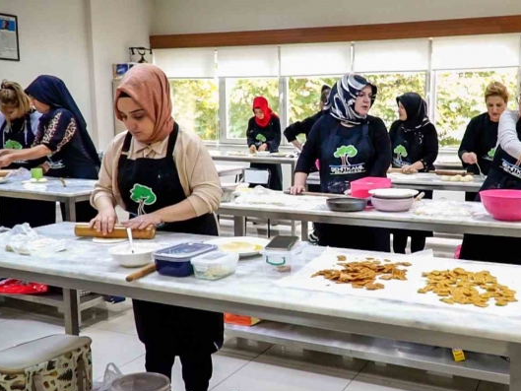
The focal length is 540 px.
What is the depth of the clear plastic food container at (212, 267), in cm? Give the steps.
Opposite edges: (193, 269), (239, 257)
Actual size ≈ 13.0 cm
Size in the image = √((239 − 193)² + (269 − 257)²) = 48 px
Distance from the camera = focal length × actual size / size in the image = 540 × 13.0 / 48 = 146.2 cm
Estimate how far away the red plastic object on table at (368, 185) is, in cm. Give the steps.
Opposite edges: (349, 192), (391, 182)
Actual size ≈ 21.9 cm
Size in the image = √((391 − 349)² + (192 − 182)²) = 43 px
Distance from the camera = focal length × actual size / size in the image = 540 × 21.9 / 43 = 275.0 cm
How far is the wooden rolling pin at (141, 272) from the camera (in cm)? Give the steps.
Opposite edges: (126, 280), (156, 265)
Actual size ≈ 9.5 cm
Size in the image = √((156 − 126)² + (280 − 265)²) = 34 px
Distance from the camera = focal length × actual size / size in the image = 540 × 9.5 / 34 = 150.9 cm
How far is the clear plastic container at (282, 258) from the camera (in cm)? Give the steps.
Opposite edges: (262, 256), (309, 245)
Actual size ≈ 13.7 cm
Size in the image = √((309 − 262)² + (256 − 245)²) = 48 px
Distance from the camera = focal length × actual size / size in the image = 540 × 13.7 / 48 = 154.1 cm
